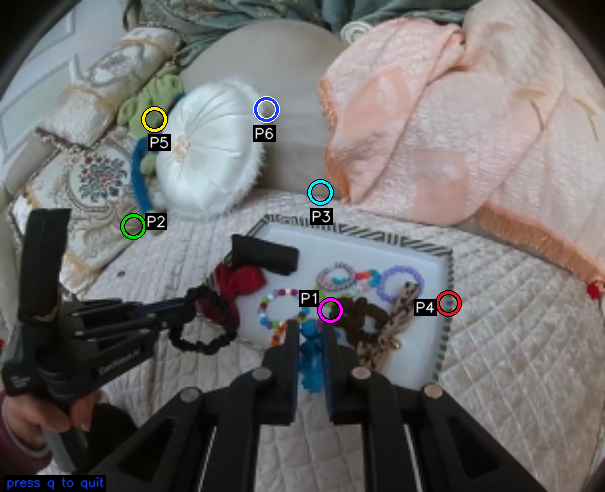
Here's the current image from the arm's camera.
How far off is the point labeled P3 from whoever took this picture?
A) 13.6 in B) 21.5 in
B
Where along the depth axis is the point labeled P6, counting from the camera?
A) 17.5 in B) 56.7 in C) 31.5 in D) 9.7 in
A
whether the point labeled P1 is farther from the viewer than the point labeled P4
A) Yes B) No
A
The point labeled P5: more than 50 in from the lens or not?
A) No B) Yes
A
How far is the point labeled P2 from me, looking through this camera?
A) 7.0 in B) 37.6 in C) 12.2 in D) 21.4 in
D
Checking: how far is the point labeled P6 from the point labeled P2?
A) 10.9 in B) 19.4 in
B
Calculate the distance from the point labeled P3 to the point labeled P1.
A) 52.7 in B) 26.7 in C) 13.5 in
C
